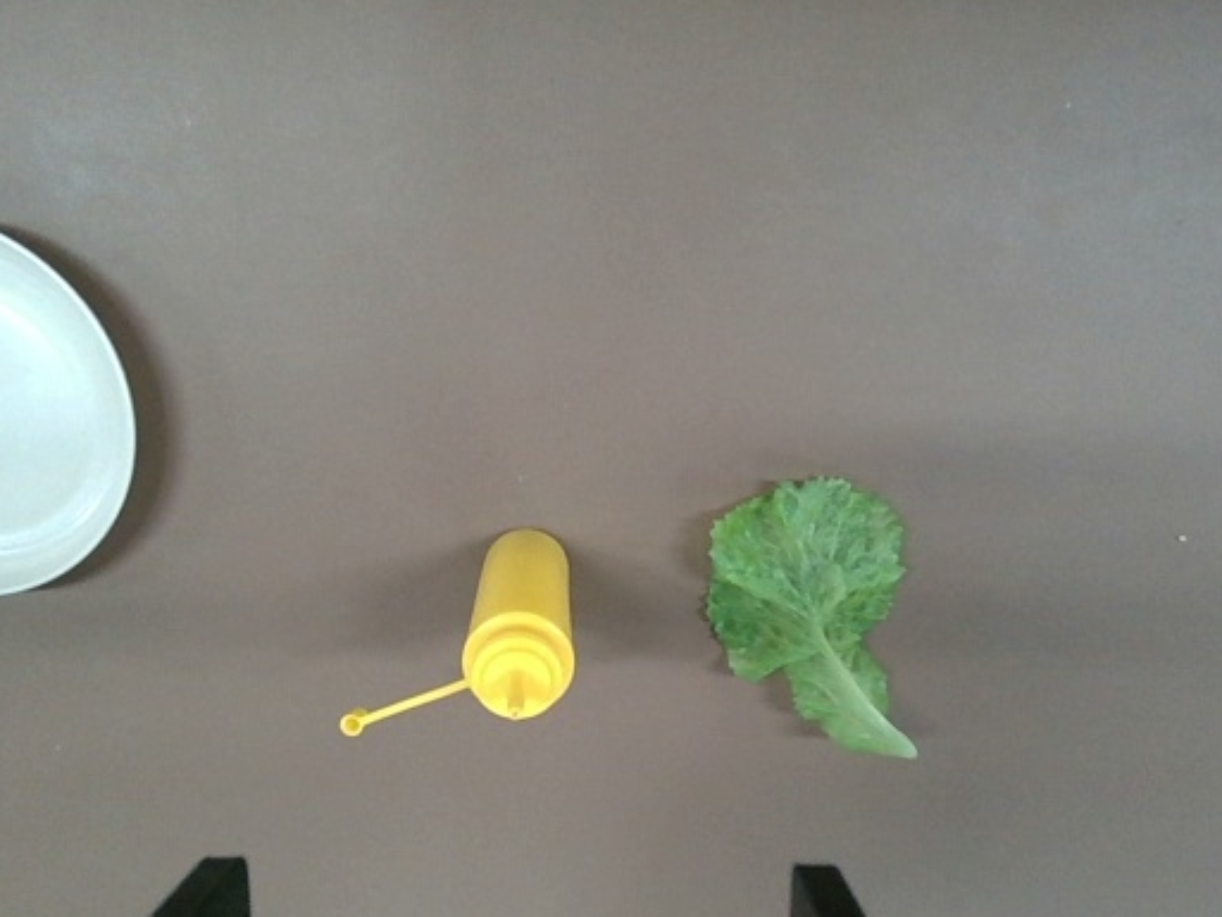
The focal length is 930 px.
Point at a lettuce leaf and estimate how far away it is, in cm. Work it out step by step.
Location: (808, 568)
Opposite edges: (799, 481), (814, 721)
Span in the image = √((814 − 799)² + (721 − 481)²) = 240 px
Real span ≈ 13.7 cm
Distance from the camera = focal length × real span / span in the image = 930 × 13.7 / 240 = 53.1 cm
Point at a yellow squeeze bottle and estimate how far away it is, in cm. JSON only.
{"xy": [518, 653], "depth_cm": 37.3}
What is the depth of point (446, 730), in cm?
54.9
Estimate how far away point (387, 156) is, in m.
0.461
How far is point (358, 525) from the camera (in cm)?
51.4
